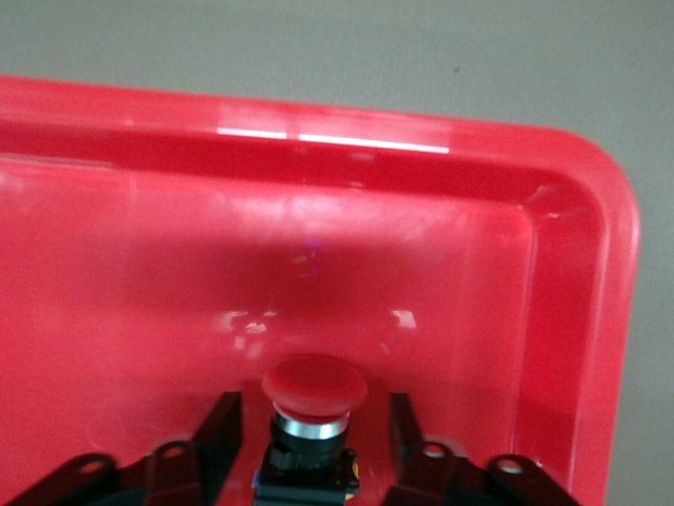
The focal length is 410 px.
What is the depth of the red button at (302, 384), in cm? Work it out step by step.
Physical size: about 3.7 cm
Endpoints: (264, 373), (362, 403)
Size in the image = sqrt((362 - 264)^2 + (403 - 373)^2) = 102 px
Depth = focal length * physical size / size in the image = 410 * 3.7 / 102 = 14.9 cm
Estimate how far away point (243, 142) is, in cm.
13.5
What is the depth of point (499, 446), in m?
0.175
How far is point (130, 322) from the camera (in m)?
0.163
